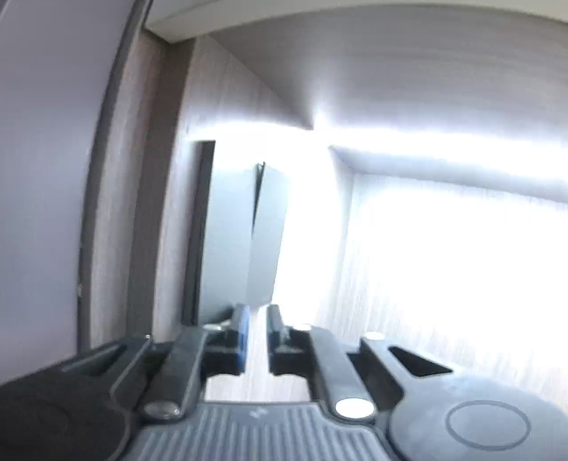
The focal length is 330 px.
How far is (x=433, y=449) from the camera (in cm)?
4.6

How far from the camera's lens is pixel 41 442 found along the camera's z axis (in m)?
0.038

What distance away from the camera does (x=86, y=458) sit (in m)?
0.039

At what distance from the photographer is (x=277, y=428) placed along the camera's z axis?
0.182 ft

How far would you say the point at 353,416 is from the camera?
59mm

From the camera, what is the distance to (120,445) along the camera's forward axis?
0.145 feet

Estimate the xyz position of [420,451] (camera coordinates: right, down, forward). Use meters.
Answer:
(0.025, 0.039, 0.046)

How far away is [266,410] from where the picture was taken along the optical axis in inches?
2.42

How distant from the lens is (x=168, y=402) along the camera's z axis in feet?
0.201

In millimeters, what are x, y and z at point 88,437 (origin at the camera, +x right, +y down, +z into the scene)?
(-35, 38, 44)

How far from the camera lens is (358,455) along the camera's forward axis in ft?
0.156
